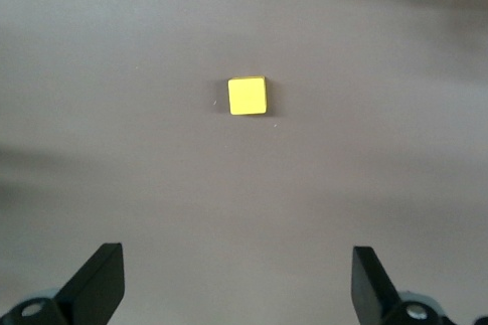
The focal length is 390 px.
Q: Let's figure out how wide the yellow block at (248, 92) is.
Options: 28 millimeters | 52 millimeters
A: 52 millimeters
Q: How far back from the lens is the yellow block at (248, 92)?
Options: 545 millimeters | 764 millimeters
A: 545 millimeters
